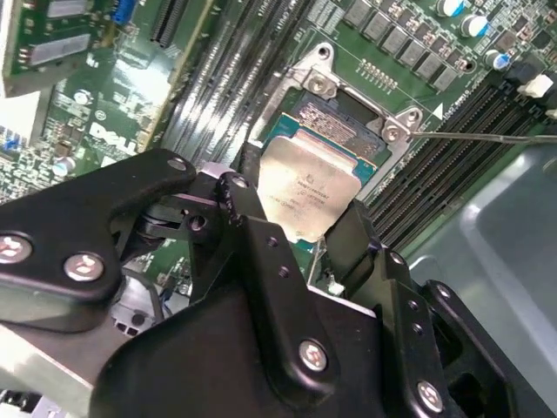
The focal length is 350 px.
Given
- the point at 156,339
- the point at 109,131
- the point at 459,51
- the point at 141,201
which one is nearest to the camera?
the point at 156,339

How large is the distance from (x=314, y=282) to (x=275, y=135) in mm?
137

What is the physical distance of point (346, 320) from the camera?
8.5cm

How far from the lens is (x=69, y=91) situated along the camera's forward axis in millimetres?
177

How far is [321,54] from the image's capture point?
0.16 metres

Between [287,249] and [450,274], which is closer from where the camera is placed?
[287,249]

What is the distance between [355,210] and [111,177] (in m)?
0.10

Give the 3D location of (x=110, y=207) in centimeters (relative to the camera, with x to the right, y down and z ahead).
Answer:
(-3.7, 0.0, 7.5)

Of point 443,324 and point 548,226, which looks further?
point 548,226

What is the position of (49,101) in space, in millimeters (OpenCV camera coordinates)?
(-120, -55, 179)

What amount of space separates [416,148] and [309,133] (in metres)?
0.08

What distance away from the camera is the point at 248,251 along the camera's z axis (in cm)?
8.1

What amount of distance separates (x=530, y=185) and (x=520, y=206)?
0.01m

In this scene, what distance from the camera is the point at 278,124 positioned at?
132mm

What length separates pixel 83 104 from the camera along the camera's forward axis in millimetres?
178

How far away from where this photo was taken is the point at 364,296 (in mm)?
110

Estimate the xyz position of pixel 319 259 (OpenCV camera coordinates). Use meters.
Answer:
(0.028, 0.035, 0.230)

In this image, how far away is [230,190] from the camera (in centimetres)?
10.6

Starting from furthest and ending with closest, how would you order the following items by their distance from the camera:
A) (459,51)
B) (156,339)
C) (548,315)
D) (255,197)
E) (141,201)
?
(459,51)
(548,315)
(255,197)
(141,201)
(156,339)

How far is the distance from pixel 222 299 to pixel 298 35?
0.13 metres

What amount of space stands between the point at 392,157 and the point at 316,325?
141 millimetres

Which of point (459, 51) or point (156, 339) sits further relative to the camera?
point (459, 51)

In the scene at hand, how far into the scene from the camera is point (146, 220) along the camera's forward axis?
0.10m
